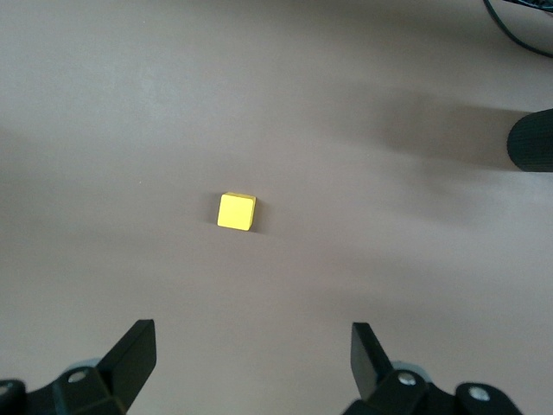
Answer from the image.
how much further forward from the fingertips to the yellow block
35.5 cm
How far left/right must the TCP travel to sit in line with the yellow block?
4.9 cm left
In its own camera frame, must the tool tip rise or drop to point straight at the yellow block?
Up
